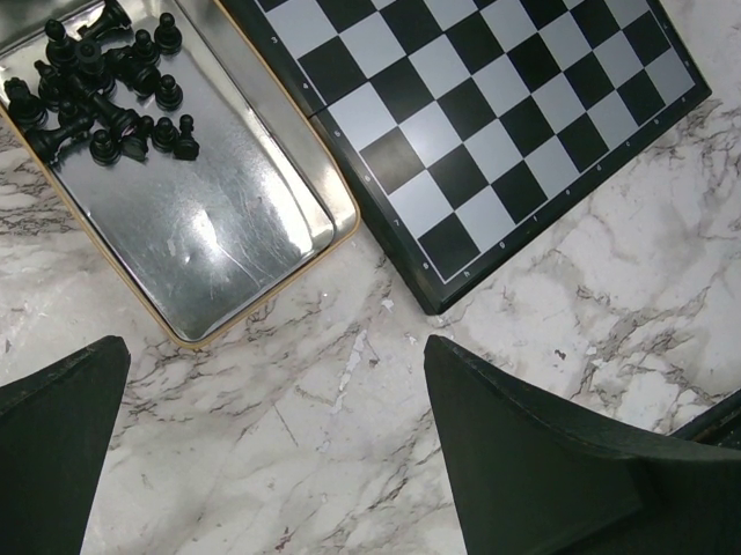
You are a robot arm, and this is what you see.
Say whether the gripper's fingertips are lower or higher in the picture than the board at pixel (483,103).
In the picture, the gripper's fingertips appear lower than the board at pixel (483,103).
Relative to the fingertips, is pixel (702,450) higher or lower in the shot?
Pixel (702,450) is lower in the shot.
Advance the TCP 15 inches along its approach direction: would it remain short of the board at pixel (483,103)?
No.
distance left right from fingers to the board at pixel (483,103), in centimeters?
12.8 centimeters to the right to line up with the board at pixel (483,103).
